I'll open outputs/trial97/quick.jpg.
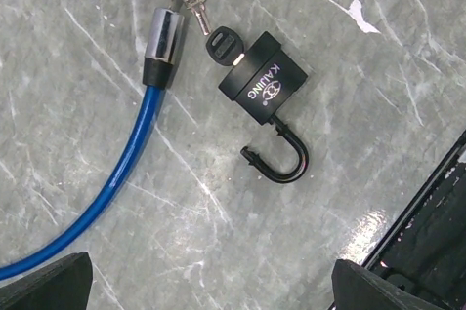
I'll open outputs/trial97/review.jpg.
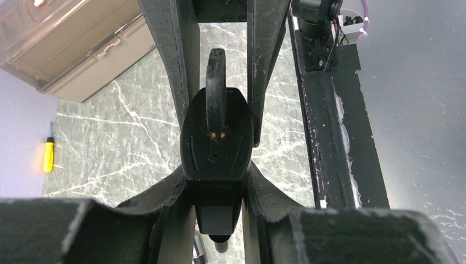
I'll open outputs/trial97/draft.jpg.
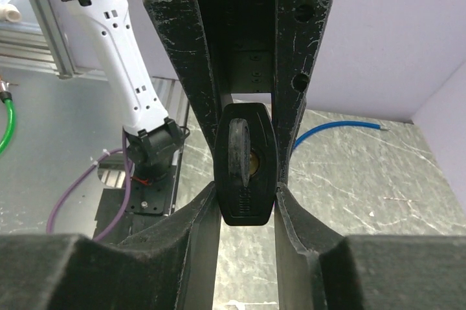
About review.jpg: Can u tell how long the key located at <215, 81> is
3.4 centimeters
